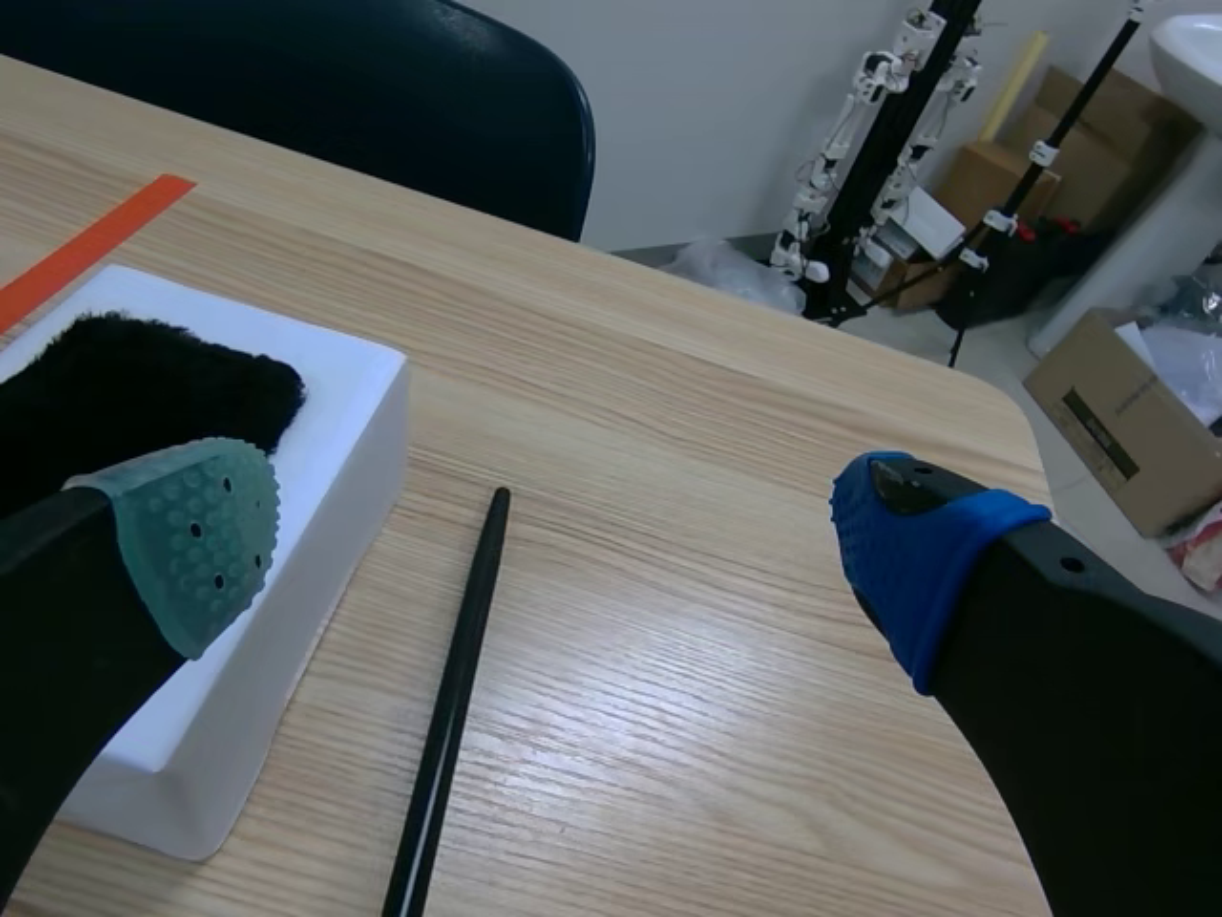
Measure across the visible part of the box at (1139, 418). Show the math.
Physical size ≈ 23.9 cm
Edges: (1089, 465), (1169, 391)
Size in pixels = √((1169 − 1089)² + (465 − 391)²) = 109 px
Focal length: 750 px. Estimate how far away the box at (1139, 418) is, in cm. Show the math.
Distance = focal length × physical size ÷ size in pixels = 750 × 23.9 ÷ 109 = 164.4 cm
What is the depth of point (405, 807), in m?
0.25
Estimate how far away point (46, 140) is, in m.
0.41
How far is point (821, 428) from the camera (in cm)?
42.5
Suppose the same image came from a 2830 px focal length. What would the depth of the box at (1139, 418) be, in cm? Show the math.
Distance = focal length × physical size ÷ size in pixels = 2830 × 23.9 ÷ 109 = 620.5 cm
